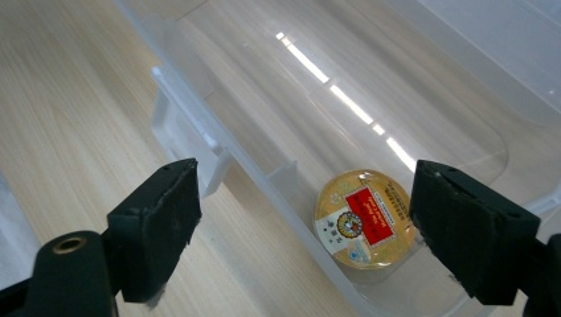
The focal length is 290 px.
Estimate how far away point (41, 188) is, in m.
0.251
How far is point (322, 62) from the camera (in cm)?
26.9
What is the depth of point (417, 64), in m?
0.263
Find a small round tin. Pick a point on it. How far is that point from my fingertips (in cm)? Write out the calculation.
Where the fingertips would meet: pixel (302, 175), depth ≈ 11.2 cm
Small round tin: pixel (364, 218), depth ≈ 19.8 cm
Ahead = object depth − fingertip depth = 19.8 − 11.2 = 8.6 cm
Right of the fingertips ≈ 5.0 cm
Down from the fingertips ≈ 3.5 cm
Distance = √(ahead² + right² + down²) = √(8.6² + 5.0² + 3.5²) = 10.5 cm
